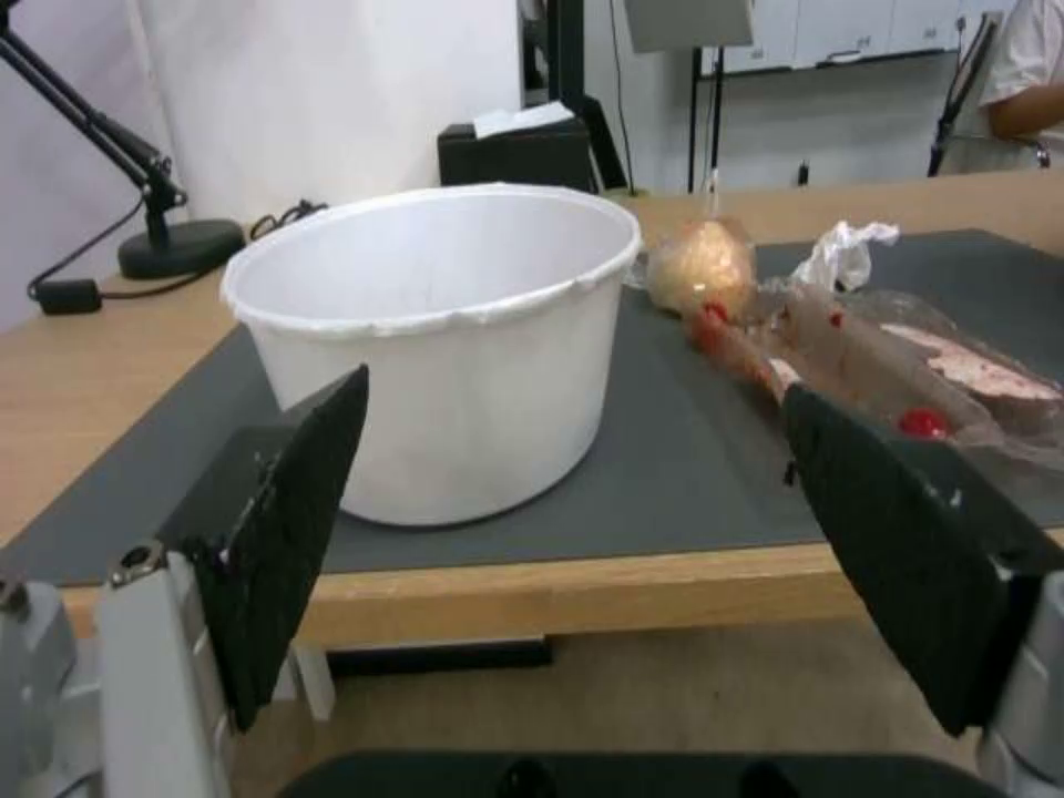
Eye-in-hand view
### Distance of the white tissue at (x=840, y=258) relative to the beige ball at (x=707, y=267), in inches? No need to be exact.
5

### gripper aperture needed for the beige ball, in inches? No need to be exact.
3

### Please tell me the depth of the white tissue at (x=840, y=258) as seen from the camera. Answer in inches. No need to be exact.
19

